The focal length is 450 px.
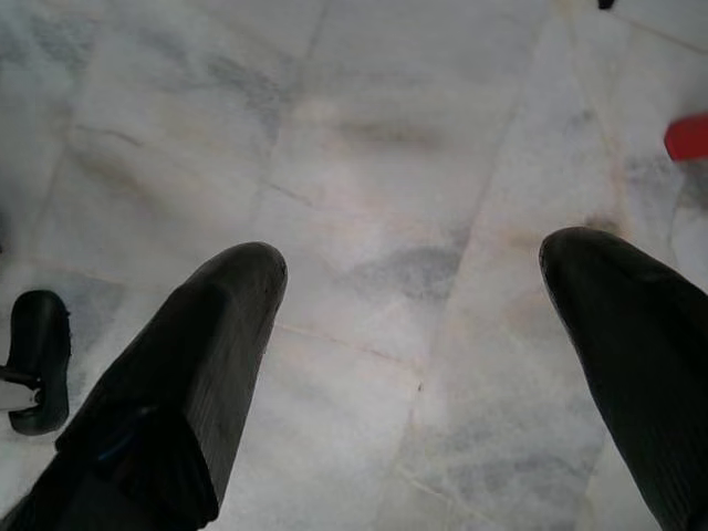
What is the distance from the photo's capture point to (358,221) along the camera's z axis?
0.669m

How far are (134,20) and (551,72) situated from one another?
2.056ft

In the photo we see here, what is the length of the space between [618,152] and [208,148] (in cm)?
64.0

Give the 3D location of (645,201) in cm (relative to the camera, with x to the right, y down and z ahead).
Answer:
(47.1, -9.2, 72.7)

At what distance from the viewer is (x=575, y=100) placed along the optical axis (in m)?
0.712

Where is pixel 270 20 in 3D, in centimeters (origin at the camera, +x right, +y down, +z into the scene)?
(-12.4, -34.7, 65.2)

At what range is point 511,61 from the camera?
0.698 metres

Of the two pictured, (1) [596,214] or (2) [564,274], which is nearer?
(2) [564,274]

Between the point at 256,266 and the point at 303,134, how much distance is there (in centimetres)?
60.1

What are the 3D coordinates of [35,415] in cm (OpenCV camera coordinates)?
(-41.8, 20.5, 58.4)

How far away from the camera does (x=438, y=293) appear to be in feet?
2.249

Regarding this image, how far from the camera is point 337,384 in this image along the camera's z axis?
66.7 cm

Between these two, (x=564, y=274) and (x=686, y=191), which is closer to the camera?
(x=564, y=274)

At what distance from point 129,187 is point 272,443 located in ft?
1.376

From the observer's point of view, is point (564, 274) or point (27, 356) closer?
point (564, 274)

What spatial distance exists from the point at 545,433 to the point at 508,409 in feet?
0.244

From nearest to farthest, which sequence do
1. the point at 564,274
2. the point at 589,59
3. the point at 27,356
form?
the point at 564,274 < the point at 27,356 < the point at 589,59

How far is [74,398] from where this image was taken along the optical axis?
61.8 cm

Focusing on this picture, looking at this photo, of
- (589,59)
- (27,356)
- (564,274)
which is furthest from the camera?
(589,59)

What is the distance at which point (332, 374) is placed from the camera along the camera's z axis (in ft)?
2.182

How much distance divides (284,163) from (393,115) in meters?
0.178

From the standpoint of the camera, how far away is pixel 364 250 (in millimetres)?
671

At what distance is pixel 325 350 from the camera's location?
2.178 feet
